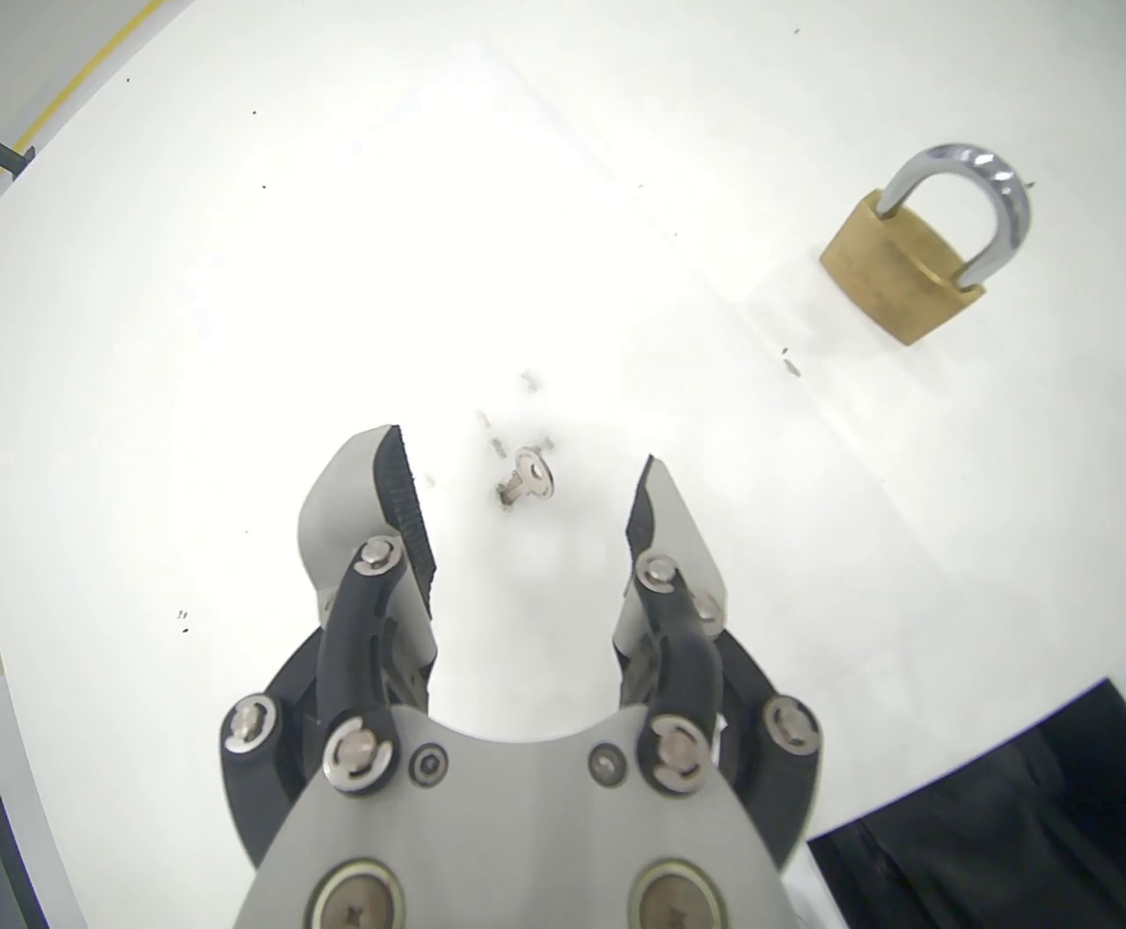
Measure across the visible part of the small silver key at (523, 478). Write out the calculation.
True size ≈ 1.8 cm
Edge pixels: (517, 450), (527, 495)
Size in pixels = sqrt((527 - 517)^2 + (495 - 450)^2) = 46 px
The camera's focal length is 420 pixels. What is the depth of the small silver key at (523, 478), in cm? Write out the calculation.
Depth = focal length * true size / size in pixels = 420 * 1.8 / 46 = 16.4 cm
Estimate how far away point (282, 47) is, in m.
0.23
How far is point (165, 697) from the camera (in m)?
0.19
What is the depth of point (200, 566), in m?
0.20
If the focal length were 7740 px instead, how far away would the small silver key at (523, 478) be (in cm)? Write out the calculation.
Depth = focal length * true size / size in pixels = 7740 * 1.8 / 46 = 302.9 cm
